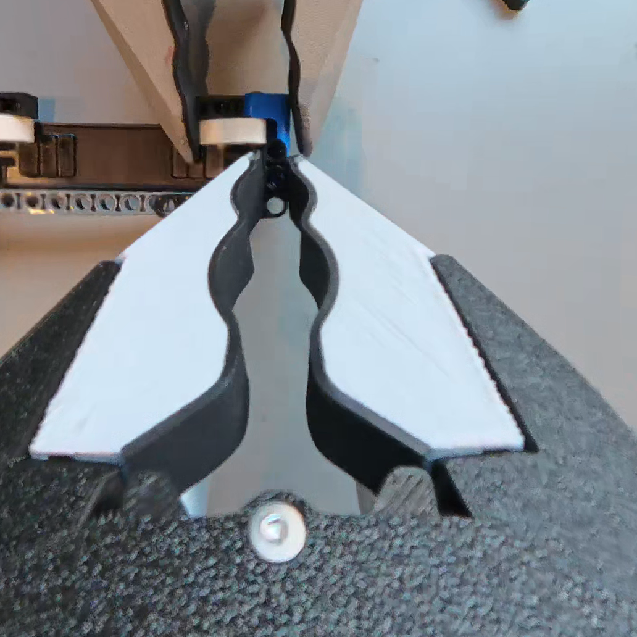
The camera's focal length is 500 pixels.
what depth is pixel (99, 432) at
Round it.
Pixel (99, 432) sits about 7cm away.
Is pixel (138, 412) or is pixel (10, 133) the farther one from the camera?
That's pixel (10, 133).
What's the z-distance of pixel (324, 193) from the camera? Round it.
About 11cm.
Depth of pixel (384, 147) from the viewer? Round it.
Depth: 17cm.
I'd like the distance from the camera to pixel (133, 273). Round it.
Somewhere near 9cm.
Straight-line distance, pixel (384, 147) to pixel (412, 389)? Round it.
Approximately 12cm.
